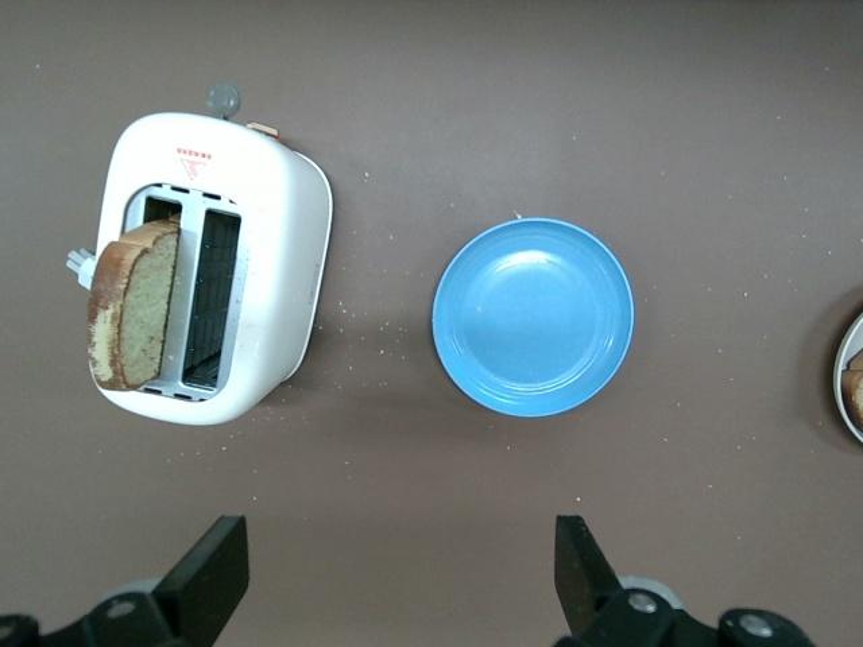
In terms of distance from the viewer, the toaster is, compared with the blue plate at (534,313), closer.
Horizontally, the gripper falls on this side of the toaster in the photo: right
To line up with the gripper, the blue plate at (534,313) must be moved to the left in this image.
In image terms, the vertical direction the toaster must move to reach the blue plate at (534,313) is down.
